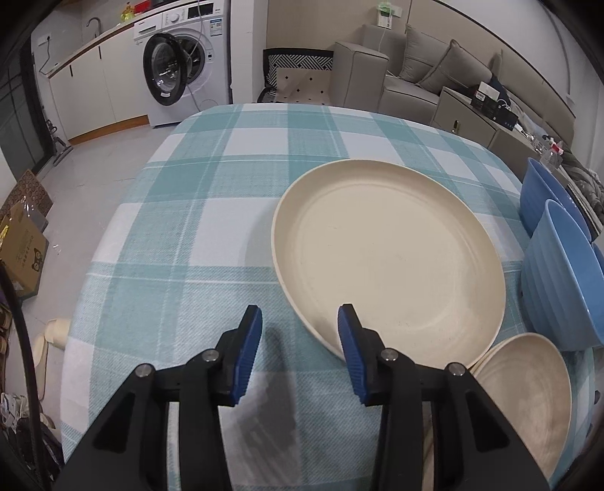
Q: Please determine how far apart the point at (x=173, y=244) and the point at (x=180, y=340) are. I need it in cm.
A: Around 8.0 centimeters
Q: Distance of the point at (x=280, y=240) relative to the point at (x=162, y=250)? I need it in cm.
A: Around 9.8 centimeters
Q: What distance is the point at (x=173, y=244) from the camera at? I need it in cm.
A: Around 16.7 centimeters
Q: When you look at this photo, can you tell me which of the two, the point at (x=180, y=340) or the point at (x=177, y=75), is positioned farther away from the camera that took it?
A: The point at (x=177, y=75)
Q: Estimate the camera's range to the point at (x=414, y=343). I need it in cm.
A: Around 13.2 centimeters
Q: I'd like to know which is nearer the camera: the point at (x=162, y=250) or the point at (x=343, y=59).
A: The point at (x=162, y=250)
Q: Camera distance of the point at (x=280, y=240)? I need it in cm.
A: Around 15.5 centimeters
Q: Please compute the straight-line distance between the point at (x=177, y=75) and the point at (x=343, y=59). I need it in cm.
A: Around 90.9 centimeters
